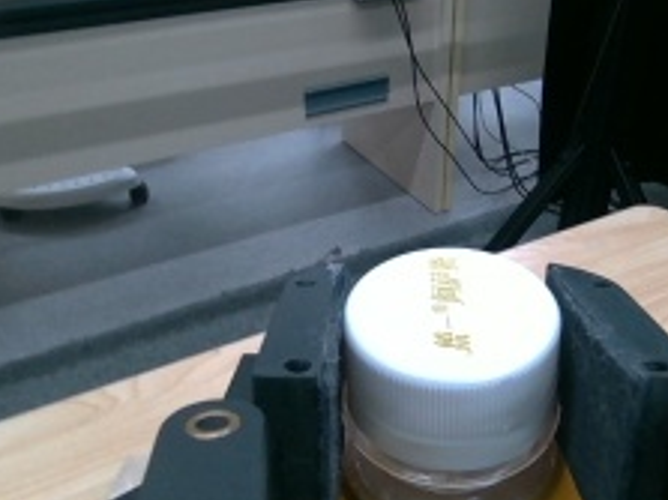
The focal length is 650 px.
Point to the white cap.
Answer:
[450,333]

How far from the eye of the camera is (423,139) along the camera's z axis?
5.677ft

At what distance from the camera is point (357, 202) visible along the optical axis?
185.6cm

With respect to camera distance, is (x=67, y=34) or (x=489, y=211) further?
(x=489, y=211)

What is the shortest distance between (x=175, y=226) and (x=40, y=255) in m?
0.34

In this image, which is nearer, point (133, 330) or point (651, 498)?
point (651, 498)

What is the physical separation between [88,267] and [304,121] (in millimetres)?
648

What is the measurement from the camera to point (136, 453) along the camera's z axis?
383 millimetres

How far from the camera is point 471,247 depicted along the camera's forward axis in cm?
164.5

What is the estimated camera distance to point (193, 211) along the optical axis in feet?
6.06

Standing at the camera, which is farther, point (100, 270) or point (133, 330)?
point (100, 270)

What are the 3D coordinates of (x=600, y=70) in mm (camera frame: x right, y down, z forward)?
(555, -373, 1331)

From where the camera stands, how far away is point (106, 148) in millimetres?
1342

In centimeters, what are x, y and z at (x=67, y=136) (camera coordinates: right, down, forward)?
(-50.9, -21.7, 129.5)

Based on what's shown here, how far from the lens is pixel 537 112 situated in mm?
1856

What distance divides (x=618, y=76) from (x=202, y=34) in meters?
0.85

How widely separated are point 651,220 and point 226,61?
0.99 m

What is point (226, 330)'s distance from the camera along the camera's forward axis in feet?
4.63
